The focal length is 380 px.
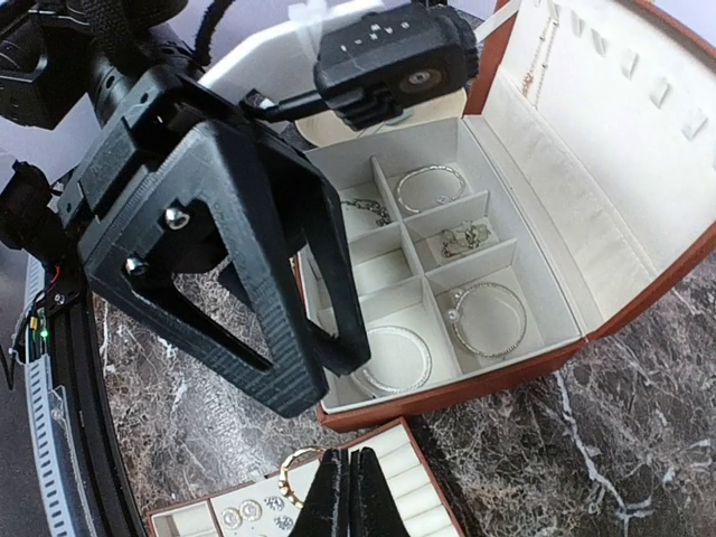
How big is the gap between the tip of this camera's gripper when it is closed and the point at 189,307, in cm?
6.5

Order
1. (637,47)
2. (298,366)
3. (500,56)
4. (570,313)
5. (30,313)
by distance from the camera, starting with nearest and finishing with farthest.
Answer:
1. (298,366)
2. (637,47)
3. (570,313)
4. (500,56)
5. (30,313)

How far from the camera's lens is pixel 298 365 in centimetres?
9.8

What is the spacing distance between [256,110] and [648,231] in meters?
0.206

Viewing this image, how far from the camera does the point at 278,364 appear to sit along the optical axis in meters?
0.099

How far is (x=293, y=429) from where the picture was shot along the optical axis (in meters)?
0.269

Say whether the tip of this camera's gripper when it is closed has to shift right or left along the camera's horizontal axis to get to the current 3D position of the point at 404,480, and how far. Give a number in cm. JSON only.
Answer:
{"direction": "right", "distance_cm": 3.6}

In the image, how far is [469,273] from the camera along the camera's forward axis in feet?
0.932

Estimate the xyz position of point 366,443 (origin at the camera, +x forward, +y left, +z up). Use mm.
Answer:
(236, -13, -115)

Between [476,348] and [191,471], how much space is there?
24.3cm

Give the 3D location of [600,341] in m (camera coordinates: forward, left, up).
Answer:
(0.255, -0.200, -0.058)

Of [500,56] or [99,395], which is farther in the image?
[99,395]

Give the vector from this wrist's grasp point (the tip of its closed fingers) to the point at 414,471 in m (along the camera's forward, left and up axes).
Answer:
(0.126, -0.043, -0.077)

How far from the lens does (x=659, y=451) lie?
7.86 inches

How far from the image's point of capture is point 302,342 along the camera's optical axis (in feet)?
0.322

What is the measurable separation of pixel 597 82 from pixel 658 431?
0.253 metres

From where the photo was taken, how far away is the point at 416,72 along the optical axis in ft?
0.368

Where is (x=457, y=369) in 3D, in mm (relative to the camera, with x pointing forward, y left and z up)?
(235, -71, -65)

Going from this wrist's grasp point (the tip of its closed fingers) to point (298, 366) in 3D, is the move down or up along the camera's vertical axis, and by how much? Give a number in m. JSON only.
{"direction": "up", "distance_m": 0.026}

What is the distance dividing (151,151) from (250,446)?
0.787 ft

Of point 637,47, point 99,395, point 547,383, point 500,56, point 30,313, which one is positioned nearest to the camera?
point 637,47

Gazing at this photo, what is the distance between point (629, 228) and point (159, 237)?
230mm

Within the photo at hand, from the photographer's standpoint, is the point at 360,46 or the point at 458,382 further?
the point at 458,382

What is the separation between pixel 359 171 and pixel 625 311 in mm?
260

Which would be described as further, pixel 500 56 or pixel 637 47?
pixel 500 56

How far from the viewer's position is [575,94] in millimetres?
202

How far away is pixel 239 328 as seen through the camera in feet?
1.051
